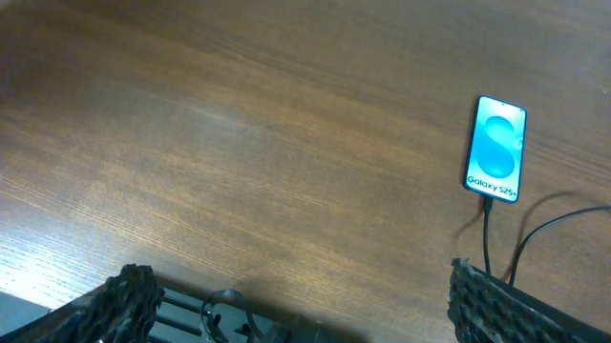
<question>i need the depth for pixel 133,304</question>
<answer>About 0.082 m</answer>
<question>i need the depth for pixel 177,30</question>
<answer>About 0.465 m</answer>
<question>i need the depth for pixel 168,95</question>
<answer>About 0.428 m</answer>
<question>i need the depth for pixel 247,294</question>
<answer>About 0.356 m</answer>
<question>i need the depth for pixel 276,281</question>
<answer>About 0.364 m</answer>
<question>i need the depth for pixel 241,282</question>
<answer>About 0.359 m</answer>
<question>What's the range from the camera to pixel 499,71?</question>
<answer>About 0.500 m</answer>
